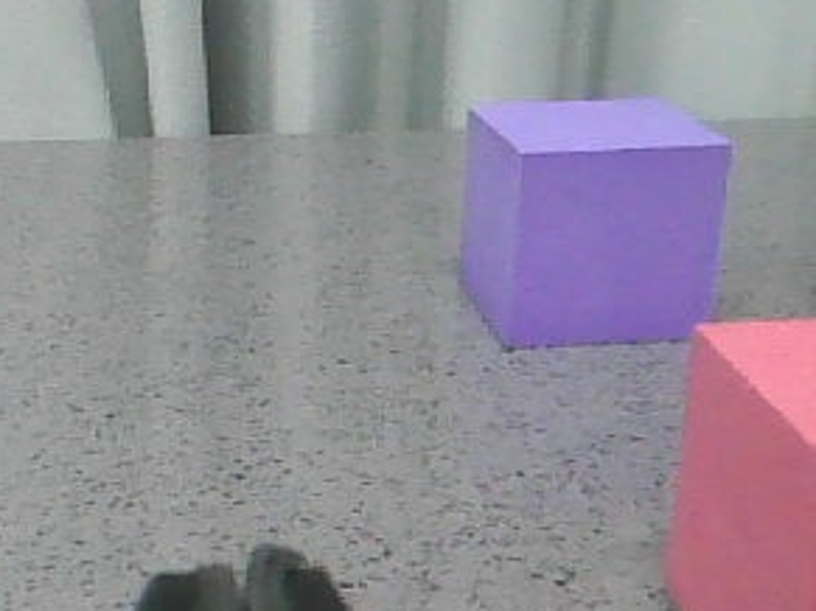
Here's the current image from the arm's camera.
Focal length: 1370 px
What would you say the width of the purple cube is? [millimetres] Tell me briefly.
Looks like 79 millimetres.
